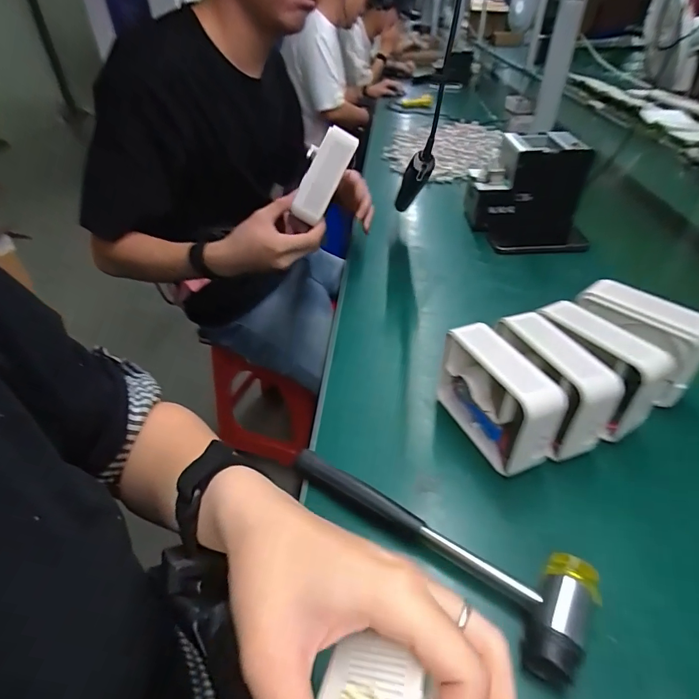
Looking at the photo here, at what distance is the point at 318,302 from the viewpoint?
0.956 metres

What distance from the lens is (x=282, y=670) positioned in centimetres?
15.1

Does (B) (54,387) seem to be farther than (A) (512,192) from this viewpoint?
No

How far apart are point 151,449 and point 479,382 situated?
0.958 ft

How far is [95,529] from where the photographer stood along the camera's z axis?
21.2 centimetres

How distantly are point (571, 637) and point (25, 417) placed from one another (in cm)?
34.0

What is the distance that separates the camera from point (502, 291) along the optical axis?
2.143 feet

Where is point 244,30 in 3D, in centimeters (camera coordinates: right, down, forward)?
(-16.9, -51.4, 68.3)

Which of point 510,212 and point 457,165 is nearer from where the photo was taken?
point 510,212

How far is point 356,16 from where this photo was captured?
6.363 ft

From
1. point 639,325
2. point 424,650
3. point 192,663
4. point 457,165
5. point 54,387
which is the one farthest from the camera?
point 457,165

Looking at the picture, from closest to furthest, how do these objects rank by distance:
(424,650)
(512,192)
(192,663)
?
(424,650) < (192,663) < (512,192)

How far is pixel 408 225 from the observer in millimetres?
881

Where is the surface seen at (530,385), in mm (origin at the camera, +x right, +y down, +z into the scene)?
(151, 30, 358)

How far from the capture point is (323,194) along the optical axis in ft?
1.867

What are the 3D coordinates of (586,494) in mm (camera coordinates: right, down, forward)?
(219, 133, 395)

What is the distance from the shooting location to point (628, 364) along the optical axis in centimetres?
38.5

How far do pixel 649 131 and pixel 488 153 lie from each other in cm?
66.8

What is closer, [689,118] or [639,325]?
[639,325]

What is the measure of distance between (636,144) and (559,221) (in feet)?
2.888

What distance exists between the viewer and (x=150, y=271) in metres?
0.692

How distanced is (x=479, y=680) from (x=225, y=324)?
826 mm

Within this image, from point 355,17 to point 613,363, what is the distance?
7.159 feet
